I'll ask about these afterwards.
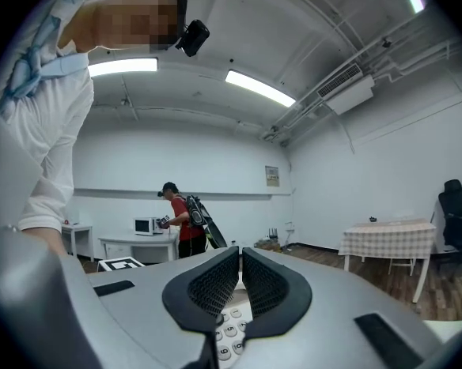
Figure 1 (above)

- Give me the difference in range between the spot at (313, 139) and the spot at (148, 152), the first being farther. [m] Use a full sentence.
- Relative to the camera, the spot at (313, 139) is deeper than the spot at (148, 152) by 0.32 m.
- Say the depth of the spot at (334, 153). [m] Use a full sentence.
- The spot at (334, 153) sits 1.85 m from the camera.
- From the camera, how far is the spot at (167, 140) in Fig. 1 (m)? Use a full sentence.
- The estimated depth of the spot at (167, 140) in Fig. 1 from the camera is 2.16 m.
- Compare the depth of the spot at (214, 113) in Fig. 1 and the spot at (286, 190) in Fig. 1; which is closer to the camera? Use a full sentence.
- Of the spot at (214, 113) in Fig. 1 and the spot at (286, 190) in Fig. 1, the lower depth value goes to the spot at (214, 113) in Fig. 1.
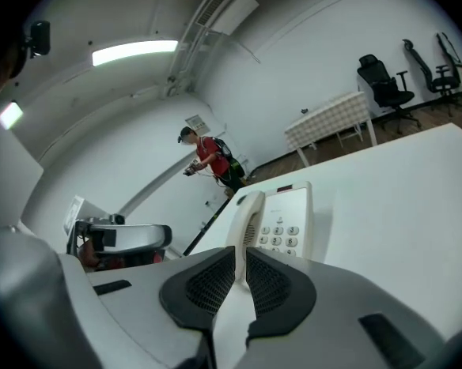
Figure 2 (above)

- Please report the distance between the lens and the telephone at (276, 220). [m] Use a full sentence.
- The distance from the camera to the telephone at (276, 220) is 0.19 m.
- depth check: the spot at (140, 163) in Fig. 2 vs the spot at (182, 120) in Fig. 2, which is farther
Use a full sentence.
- Measured from the camera, the farther of the spot at (140, 163) in Fig. 2 and the spot at (182, 120) in Fig. 2 is the spot at (182, 120) in Fig. 2.
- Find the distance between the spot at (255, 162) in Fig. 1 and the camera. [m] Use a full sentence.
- Relative to the camera, the spot at (255, 162) in Fig. 1 sits at a depth of 2.72 m.
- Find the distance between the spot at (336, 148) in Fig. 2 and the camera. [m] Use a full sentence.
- The depth at the spot at (336, 148) in Fig. 2 is 1.40 m.
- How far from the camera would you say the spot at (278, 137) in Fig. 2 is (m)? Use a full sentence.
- Relative to the camera, the spot at (278, 137) in Fig. 2 sits at a depth of 2.35 m.
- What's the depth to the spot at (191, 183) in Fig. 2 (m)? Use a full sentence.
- Relative to the camera, the spot at (191, 183) in Fig. 2 sits at a depth of 2.31 m.
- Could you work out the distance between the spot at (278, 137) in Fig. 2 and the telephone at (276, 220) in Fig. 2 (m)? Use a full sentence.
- distance from the spot at (278, 137) in Fig. 2 to the telephone at (276, 220) in Fig. 2 is roughly 2.58 m
